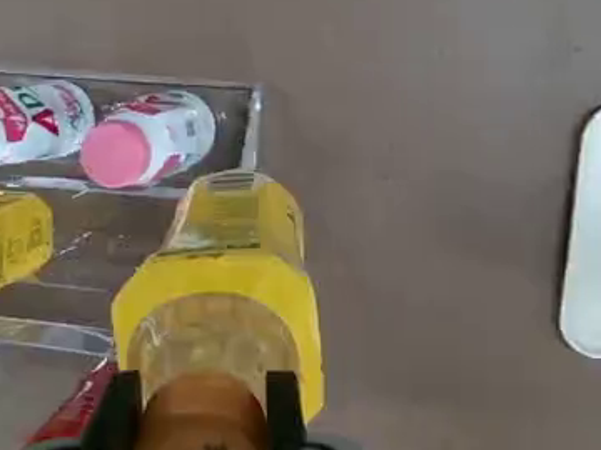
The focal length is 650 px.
Q1. Which of the two, the spot at <186, 220> or the spot at <406, 62>, is further from the camera?
A1. The spot at <406, 62>

Q2. camera to the spot at <416, 154> distance pls
A2. Approximately 565 millimeters

Q3. what depth is the spot at <429, 70> at
A3. Approximately 550 millimeters

